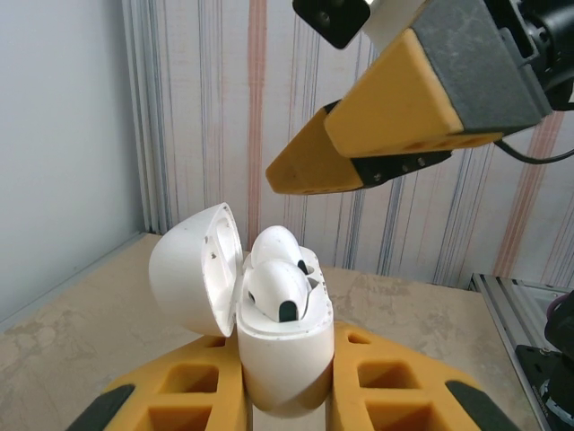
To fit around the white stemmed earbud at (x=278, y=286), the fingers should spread 1.3 cm.
